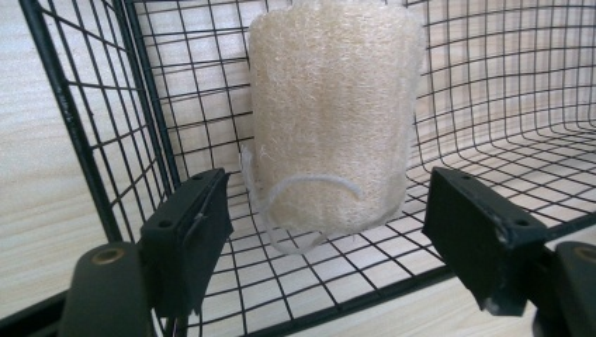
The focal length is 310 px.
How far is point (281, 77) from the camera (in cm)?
8.6
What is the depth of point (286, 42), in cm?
9.3
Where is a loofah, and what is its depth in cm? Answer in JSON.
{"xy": [331, 120], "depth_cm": 8.3}
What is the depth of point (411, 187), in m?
0.19
